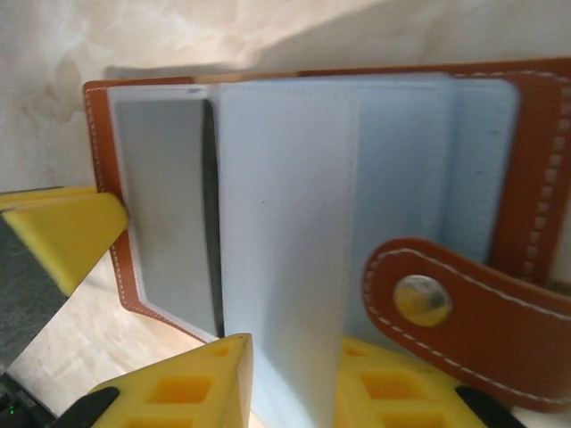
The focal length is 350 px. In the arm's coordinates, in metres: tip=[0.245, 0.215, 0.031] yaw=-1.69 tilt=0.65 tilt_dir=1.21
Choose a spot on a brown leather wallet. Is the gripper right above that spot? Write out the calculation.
Brown leather wallet: at (518, 363)
Spot straight below the gripper: (300, 339)
Gap right in the picture ≈ 0.049 m
Gap up in the picture ≈ 0.021 m, ignoring height (the point only appears below the landing spot because of the viewpoint)
Picture right, in the arm's axes = (cos(yaw), sin(yaw)) = (cos(-1.69), sin(-1.69)) = (-0.119, -0.993)
Picture up, in the arm's axes = (-sin(yaw), cos(yaw)) = (0.993, -0.119)
Move = gap right × picture right + gap up × picture up = 0.049 × (-0.119, -0.993) + 0.021 × (0.993, -0.119) = (0.015, -0.051) m
Goal = tip + move = (0.245, 0.215) + (0.015, -0.051) = (0.260, 0.164) m
Distance to move = √(0.015² + (-0.051)²) = 0.053 m
Lined up (within 0.02 m)? 0.053 ≥ 0.02, so no
